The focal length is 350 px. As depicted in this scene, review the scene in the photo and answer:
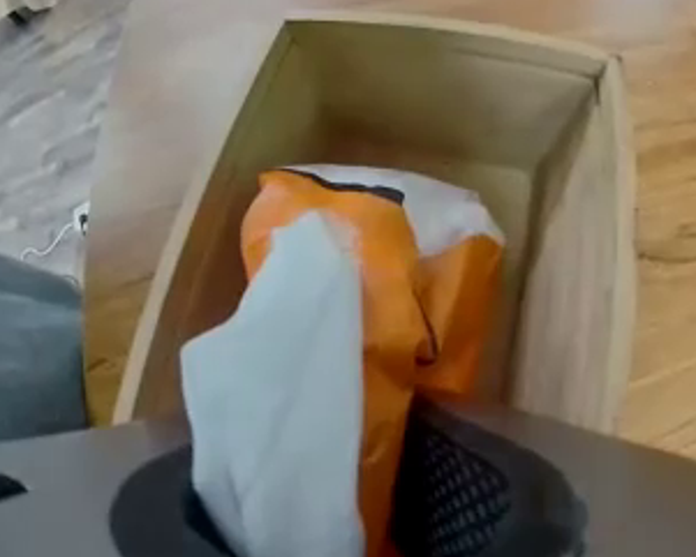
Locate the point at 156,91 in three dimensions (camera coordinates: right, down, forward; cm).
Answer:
(-14.9, -13.8, 22.4)

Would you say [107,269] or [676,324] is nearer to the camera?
[676,324]

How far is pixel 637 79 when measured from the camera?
0.165m

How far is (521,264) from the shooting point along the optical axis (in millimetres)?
162

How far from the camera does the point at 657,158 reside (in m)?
0.156

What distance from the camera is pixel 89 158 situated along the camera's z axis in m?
1.232

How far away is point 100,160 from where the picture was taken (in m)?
0.221

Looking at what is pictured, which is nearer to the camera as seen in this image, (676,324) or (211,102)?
(676,324)

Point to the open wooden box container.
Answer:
(586,213)

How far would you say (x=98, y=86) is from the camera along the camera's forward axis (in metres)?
1.322

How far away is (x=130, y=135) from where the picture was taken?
22.0 cm

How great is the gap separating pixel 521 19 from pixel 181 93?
0.825 ft

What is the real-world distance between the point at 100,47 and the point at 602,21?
219.7 centimetres

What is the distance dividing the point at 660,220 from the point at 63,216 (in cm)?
170.4

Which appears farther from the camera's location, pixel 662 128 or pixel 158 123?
pixel 158 123

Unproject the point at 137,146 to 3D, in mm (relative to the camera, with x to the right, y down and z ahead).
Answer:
(-151, -89, 217)

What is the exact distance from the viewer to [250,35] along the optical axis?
219 millimetres

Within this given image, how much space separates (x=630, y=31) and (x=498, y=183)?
6.93 inches
